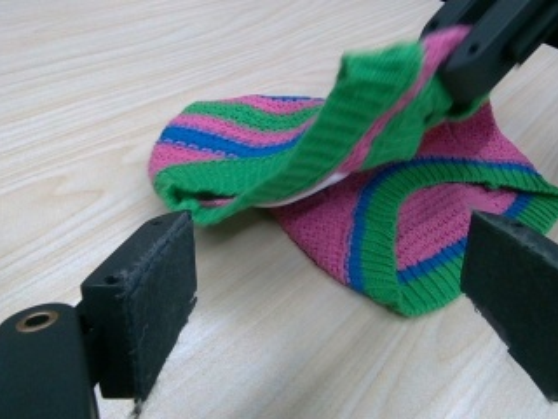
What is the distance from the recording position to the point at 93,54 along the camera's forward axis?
0.931ft

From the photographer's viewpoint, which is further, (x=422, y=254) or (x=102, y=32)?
(x=102, y=32)

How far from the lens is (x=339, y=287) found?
17.1 cm

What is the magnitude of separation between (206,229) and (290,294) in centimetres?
5.3

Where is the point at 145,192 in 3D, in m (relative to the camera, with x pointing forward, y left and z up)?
(0.198, 0.069, 0.009)

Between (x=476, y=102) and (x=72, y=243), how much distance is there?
176 mm

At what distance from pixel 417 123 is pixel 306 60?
202mm

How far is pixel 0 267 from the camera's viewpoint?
0.536 feet

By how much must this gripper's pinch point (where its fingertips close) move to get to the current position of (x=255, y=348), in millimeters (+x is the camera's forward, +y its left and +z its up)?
(37, 24, -47)

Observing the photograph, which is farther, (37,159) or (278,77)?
(278,77)

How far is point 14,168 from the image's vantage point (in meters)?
0.20

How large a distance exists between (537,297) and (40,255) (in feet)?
0.60

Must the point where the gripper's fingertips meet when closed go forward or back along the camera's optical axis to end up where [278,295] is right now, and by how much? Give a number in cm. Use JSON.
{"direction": "forward", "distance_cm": 5.3}

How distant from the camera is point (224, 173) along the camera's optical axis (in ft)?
0.60

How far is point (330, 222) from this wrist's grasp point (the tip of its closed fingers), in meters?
0.07

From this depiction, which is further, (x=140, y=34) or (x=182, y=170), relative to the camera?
(x=140, y=34)

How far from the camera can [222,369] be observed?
14.3 cm

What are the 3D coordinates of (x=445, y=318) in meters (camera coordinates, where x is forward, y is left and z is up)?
(0.165, -0.074, -0.049)

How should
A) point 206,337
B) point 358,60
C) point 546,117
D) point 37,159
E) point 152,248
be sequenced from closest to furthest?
point 152,248 → point 358,60 → point 206,337 → point 37,159 → point 546,117

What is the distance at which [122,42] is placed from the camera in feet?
0.98

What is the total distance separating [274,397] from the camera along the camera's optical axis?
13.8 cm

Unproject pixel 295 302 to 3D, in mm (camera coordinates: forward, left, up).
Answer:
(165, -7, -41)

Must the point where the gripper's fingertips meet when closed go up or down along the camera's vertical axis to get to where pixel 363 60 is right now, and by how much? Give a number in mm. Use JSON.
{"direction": "up", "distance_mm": 51}

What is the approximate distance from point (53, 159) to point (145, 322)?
175mm

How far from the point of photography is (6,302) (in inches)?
6.05

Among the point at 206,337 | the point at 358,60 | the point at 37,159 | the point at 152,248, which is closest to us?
the point at 152,248

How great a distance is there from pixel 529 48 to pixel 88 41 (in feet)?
0.99
